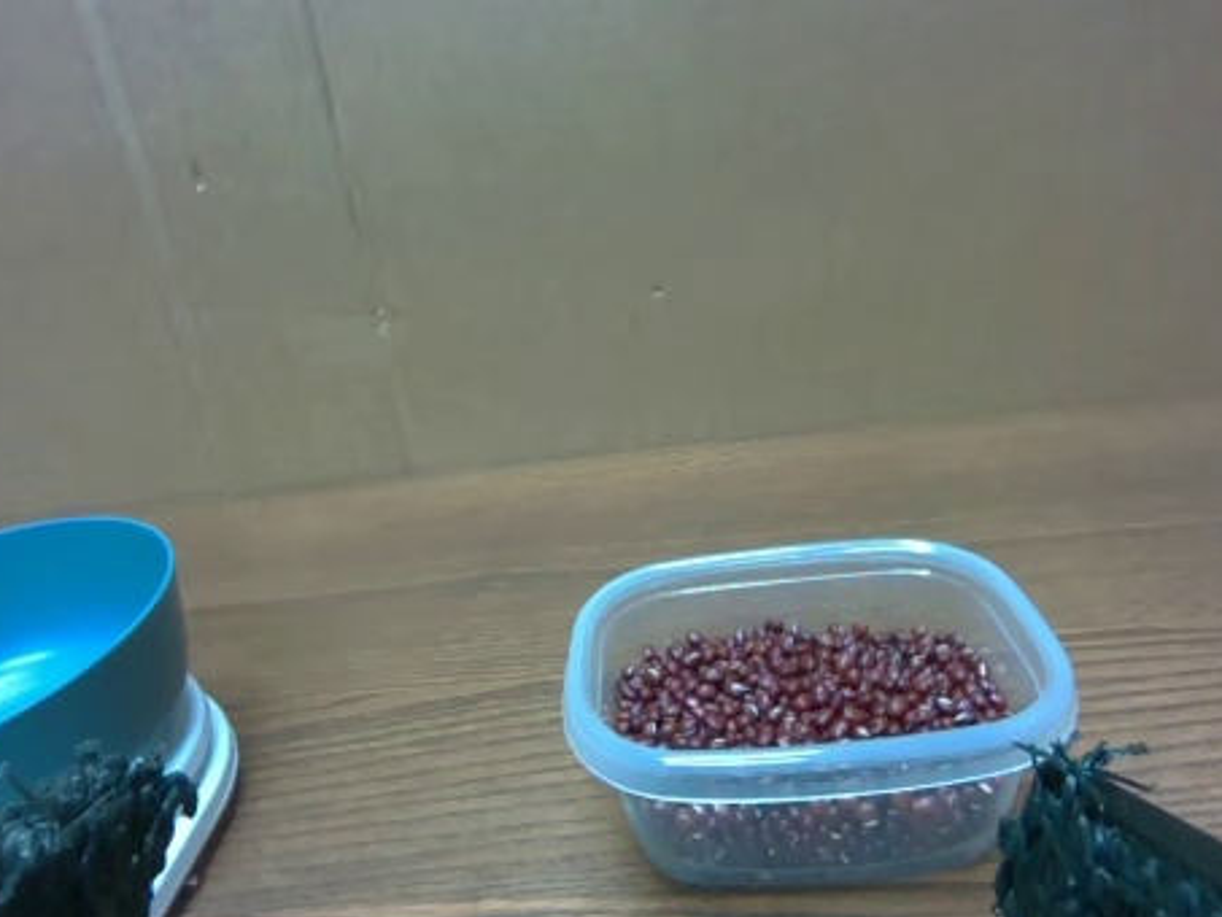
the bowl at <861, 810> width estimate (inches):
6
